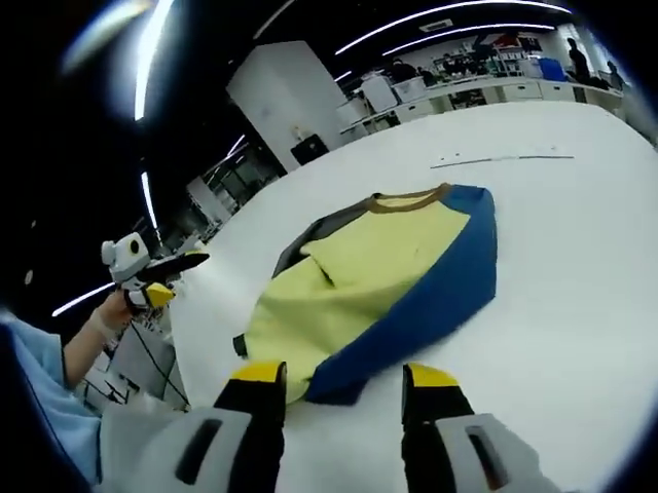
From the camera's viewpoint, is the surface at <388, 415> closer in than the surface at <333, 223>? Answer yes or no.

Yes

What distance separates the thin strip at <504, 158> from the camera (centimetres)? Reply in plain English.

I'd estimate 25.2 centimeters.

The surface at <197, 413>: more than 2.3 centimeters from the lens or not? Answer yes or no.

Yes

